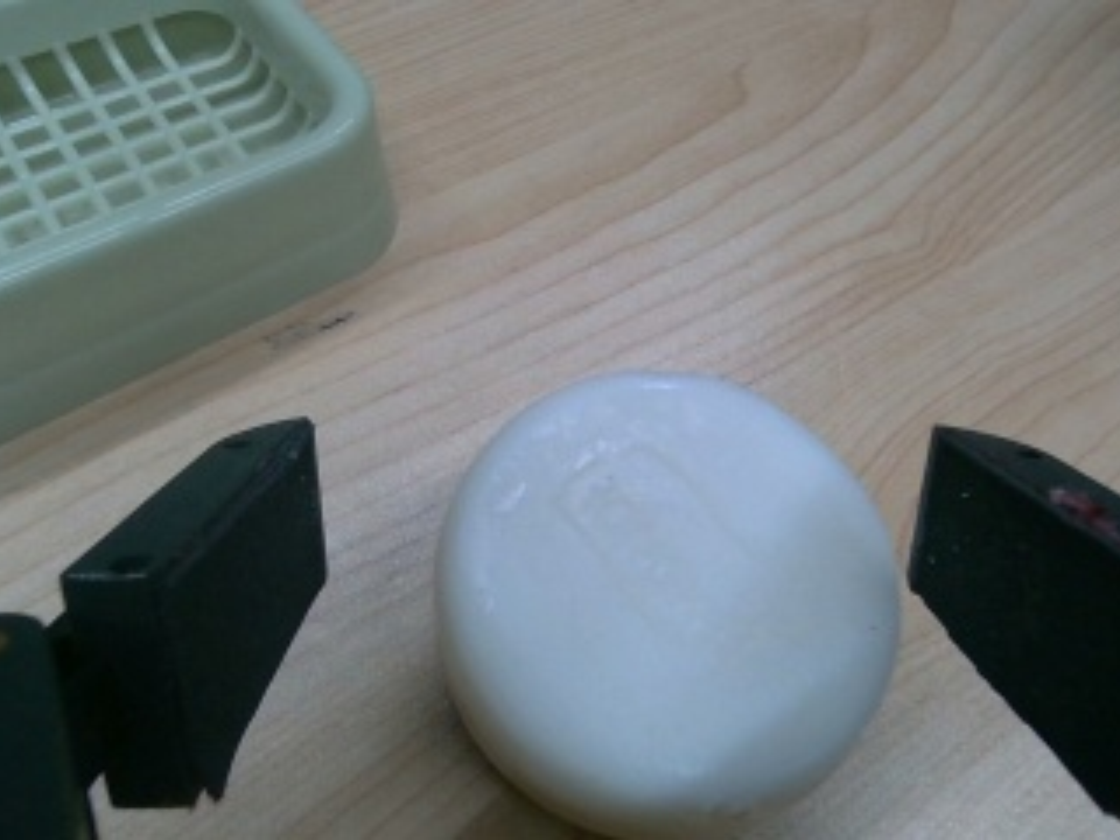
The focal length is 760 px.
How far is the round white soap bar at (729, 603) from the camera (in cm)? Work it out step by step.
Actual size ≈ 6.2 cm
Opposite edges: (439, 603), (897, 603)
Size in the image = 897 - 439 = 458 px
Distance = focal length × actual size / size in the image = 760 × 6.2 / 458 = 10.3 cm
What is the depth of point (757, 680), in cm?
9.5
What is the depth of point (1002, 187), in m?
0.197
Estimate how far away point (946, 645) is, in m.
0.134
